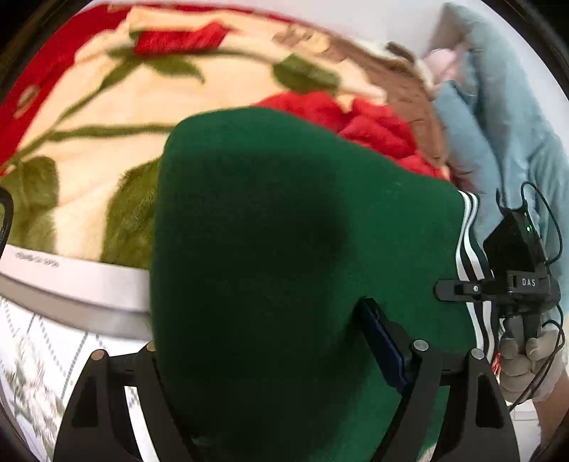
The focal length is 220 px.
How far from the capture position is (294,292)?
0.085 metres

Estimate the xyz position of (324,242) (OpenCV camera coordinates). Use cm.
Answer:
(1.7, 0.1, 9.4)

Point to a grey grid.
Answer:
[36,337]

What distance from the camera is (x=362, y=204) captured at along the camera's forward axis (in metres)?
0.107

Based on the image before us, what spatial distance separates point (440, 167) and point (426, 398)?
1.439ft

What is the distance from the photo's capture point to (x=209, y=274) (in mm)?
71

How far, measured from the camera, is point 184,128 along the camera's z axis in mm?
74

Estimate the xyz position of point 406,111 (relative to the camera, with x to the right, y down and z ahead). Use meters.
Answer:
(0.248, -0.263, 0.328)

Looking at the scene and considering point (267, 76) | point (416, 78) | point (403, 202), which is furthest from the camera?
point (416, 78)

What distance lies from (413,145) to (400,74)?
217 millimetres

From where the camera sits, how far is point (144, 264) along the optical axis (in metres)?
0.125

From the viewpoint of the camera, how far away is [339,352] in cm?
9.1

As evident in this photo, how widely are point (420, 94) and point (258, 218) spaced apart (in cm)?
49.8

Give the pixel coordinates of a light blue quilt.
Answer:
[498, 124]

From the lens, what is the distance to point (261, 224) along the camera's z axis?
0.266 feet

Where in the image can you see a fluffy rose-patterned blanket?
[107,106]

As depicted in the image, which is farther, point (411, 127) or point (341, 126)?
point (411, 127)

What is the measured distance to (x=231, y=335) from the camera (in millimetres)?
70

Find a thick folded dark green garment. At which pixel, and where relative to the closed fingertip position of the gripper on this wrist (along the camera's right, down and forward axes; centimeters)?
(285, 213), offset (0.0, -4.6, -4.5)

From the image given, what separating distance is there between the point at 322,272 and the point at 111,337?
0.144 metres

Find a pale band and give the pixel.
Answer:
(71, 284)

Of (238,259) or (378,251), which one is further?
(378,251)
